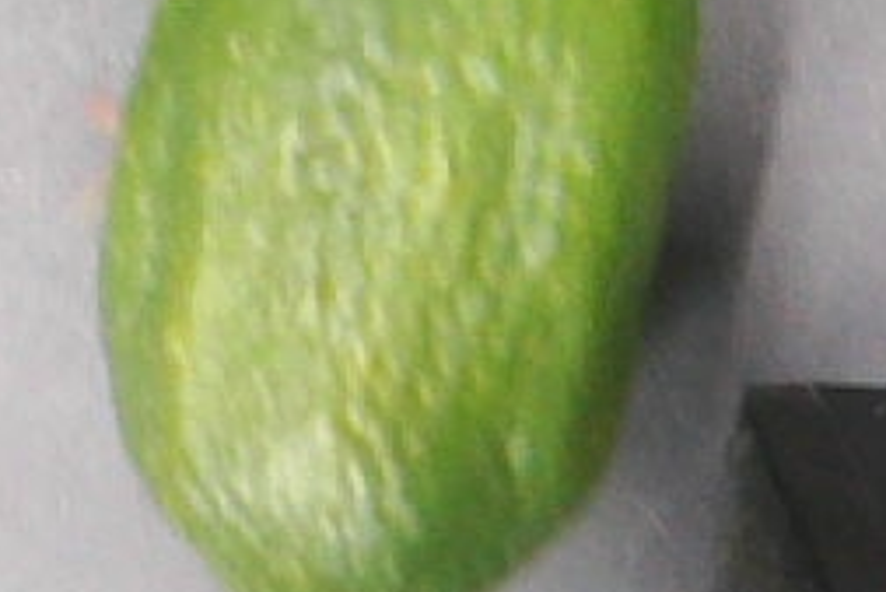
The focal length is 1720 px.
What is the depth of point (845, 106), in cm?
17.7
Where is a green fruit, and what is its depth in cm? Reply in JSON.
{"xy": [414, 92], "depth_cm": 13.7}
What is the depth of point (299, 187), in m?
0.138
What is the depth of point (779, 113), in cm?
17.8
